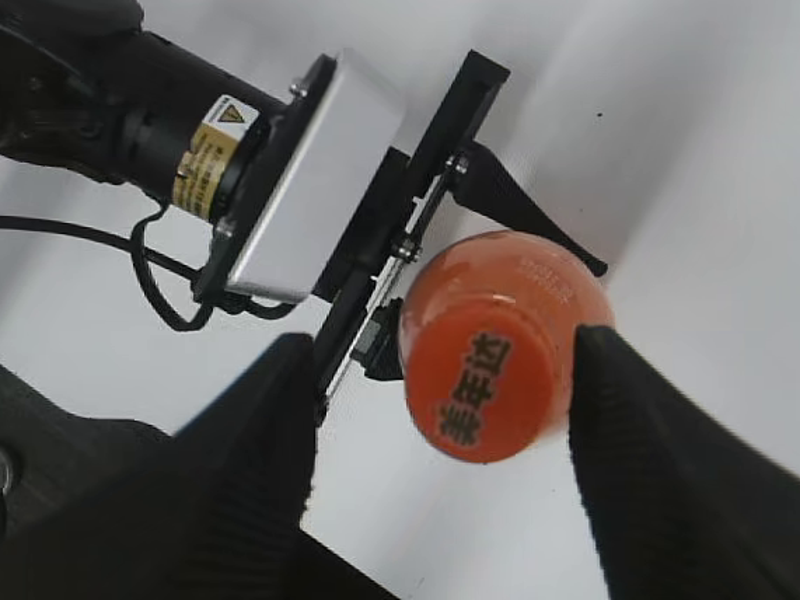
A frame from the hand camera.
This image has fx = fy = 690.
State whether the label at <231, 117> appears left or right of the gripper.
Left.
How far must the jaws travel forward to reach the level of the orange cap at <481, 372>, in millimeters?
10 millimeters.
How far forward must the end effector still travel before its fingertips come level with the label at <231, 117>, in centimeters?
15.1 centimeters.
